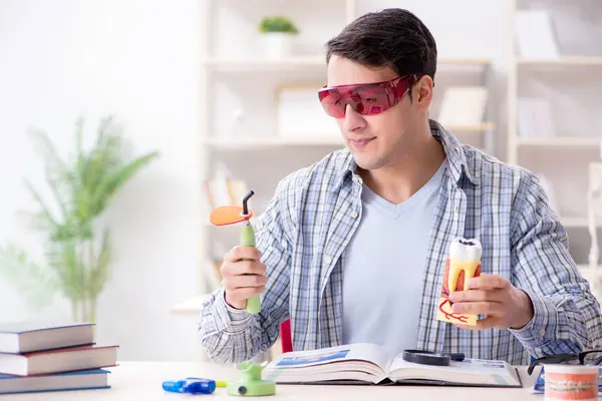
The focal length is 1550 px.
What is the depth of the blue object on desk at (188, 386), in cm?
220.3
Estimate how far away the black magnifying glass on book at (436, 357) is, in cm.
229.0
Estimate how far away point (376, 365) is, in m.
2.26
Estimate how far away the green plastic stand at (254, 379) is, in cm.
217.9
